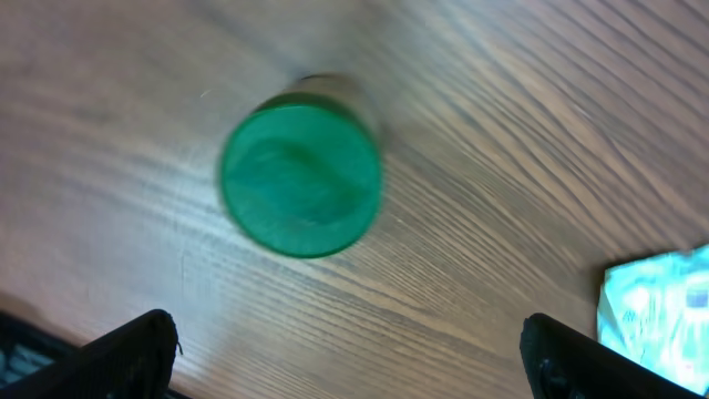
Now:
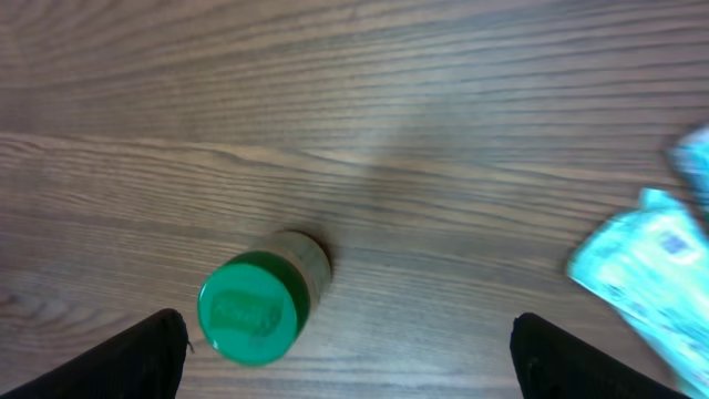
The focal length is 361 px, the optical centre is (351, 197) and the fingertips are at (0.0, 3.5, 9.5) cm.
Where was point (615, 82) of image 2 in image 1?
out of view
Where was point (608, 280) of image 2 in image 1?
[630, 305]
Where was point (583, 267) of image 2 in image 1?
[615, 285]
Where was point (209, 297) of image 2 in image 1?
[250, 141]
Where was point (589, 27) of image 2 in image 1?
out of view
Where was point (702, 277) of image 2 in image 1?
[693, 334]
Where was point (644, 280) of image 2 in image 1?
[654, 318]
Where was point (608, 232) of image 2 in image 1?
[655, 263]
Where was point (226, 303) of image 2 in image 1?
[275, 158]
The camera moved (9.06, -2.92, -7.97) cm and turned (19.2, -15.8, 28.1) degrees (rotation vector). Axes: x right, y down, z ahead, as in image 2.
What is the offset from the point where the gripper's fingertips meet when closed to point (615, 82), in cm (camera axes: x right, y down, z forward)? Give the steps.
In image 1: out of view, so can't triangulate
Depth ≈ 23.5 cm
Right of the camera ≈ 17.4 cm
Down from the camera ≈ -7.6 cm
Offset = (right, down, depth) - fingertips = (17.4, -7.6, 23.5) - (0.0, 3.5, 9.5) = (17.4, -11.1, 14.0) cm
Between the fingers? no
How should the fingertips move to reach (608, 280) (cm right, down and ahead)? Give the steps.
In image 1: (630, 305)
Lens distortion: small
With the camera's turn undone = (630, 305) rotated by (-19.2, 15.8, -28.1) degrees = (961, 256)
Shift in x = 961 - 608 = 353 px
Pixels from centre = 961 - 351 = 610 px
Depth = (focal length × move right - pixels from centre × move ahead) / shift = (361 × 9.06 - 610 × (-7.97)) / 353 = (3270.66 - (-4861.7)) / 353 = 8132.36 / 353 = 23.0 cm
Right of the camera ≈ 16.6 cm
Down from the camera ≈ 5.4 cm
Offset = (right, down, depth) - fingertips = (16.6, 5.4, 23.0) - (0.0, 3.5, 9.5) = (16.6, 1.9, 13.5) cm
Between the fingers? no
